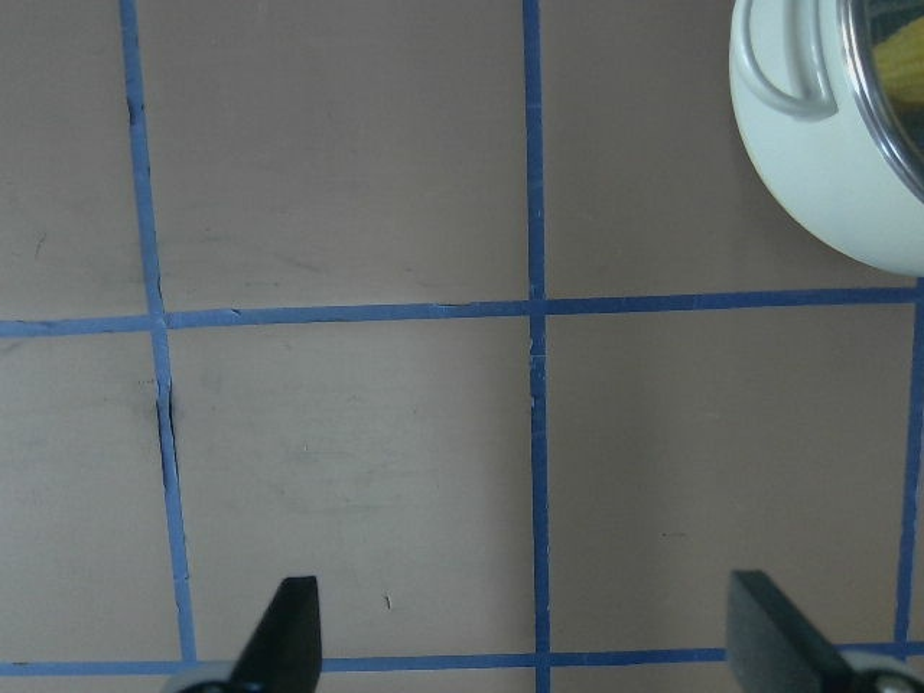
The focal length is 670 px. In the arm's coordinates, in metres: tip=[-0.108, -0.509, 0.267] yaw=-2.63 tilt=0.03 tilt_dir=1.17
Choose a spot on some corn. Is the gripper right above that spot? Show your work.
Corn: at (900, 54)
Spot straight below the gripper: (495, 386)
Gap right in the image ~ 0.193 m
Gap up in the image ~ 0.177 m
Image right, in the arm's axes = (cos(yaw), sin(yaw)) = (cos(-2.63), sin(-2.63)) = (-0.872, -0.490)
Image up, in the arm's axes = (-sin(yaw), cos(yaw)) = (0.490, -0.872)
Move = gap right * image right + gap up * image up = 0.193 * (-0.872, -0.490) + 0.177 * (0.490, -0.872) = (-0.082, -0.249) m
Target = tip + move = (-0.108, -0.509) + (-0.082, -0.249) = (-0.190, -0.758) m
Distance to move = sqrt((-0.082)**2 + (-0.249)**2) = 0.262 m
Lined up (within 0.02 m)? 0.262 >= 0.02, so no
